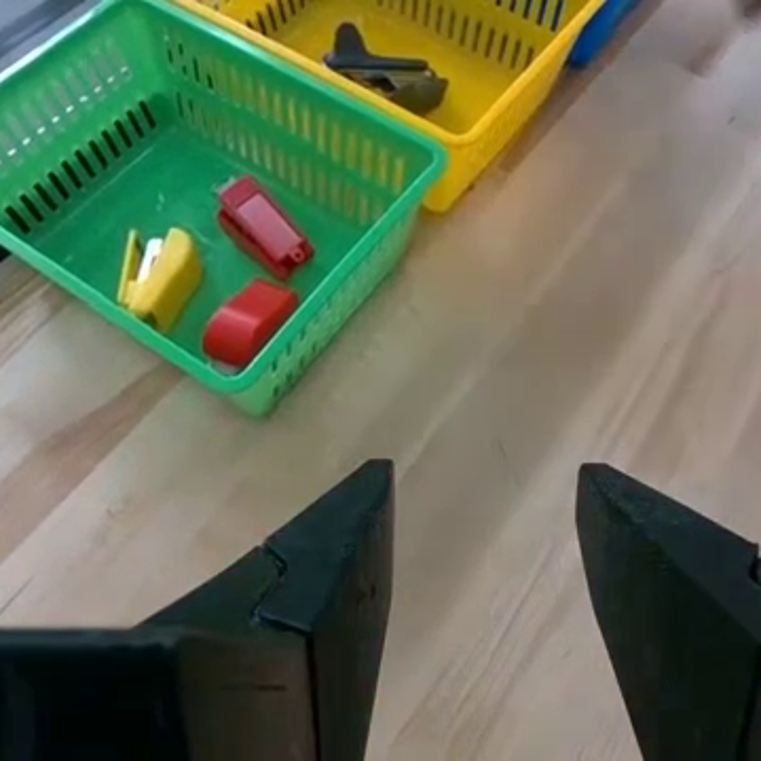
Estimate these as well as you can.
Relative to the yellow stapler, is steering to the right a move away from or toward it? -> away from
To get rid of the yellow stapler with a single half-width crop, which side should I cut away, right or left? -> left
